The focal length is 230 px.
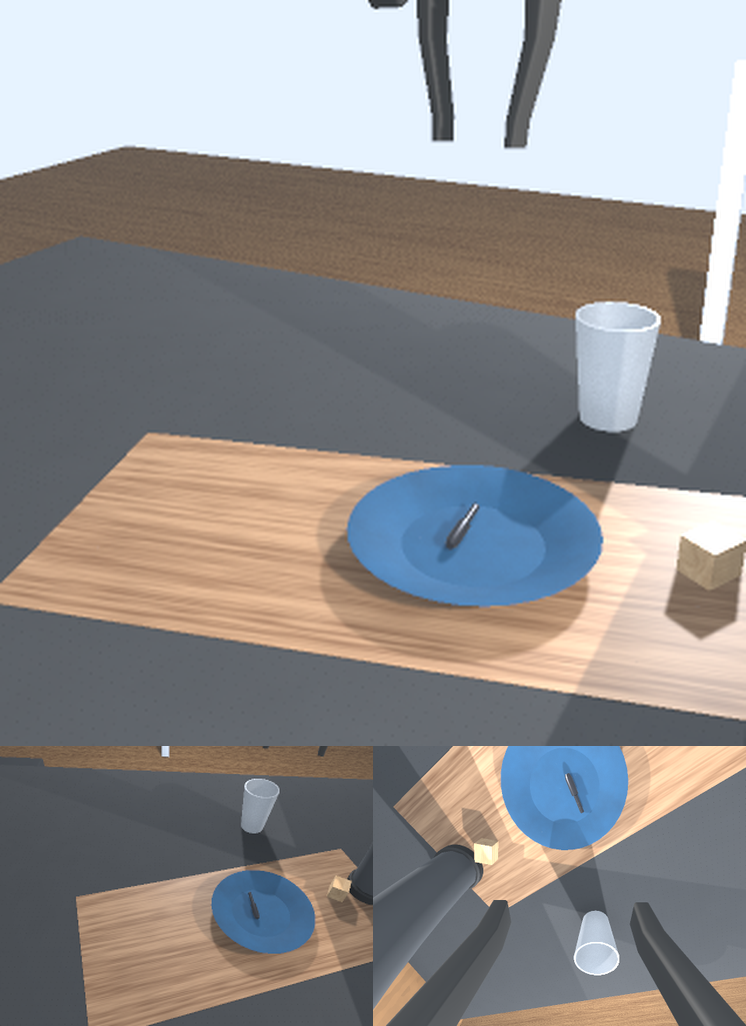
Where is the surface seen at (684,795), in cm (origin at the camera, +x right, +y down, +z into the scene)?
(19.6, -14.2, 35.3)

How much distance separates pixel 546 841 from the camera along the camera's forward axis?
1.311ft

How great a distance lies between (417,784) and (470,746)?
116 millimetres

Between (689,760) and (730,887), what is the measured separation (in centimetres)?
24.1

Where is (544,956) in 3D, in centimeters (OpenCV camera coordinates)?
(-3.6, 17.0, 55.6)

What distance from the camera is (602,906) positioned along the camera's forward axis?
469 mm

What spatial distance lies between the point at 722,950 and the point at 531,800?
1.635 feet

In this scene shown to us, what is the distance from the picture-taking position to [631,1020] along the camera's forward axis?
202.2cm

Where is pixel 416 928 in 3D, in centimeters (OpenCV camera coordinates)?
(-16.7, 5.0, 27.8)

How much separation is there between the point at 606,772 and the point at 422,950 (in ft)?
1.926

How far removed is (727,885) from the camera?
41.4 cm

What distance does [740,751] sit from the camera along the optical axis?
1.040 ft

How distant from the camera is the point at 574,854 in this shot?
422mm

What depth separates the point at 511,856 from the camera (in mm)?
439

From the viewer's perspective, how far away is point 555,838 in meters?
0.398

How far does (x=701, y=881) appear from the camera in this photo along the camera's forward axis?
417 millimetres

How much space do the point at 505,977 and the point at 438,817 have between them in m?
0.412
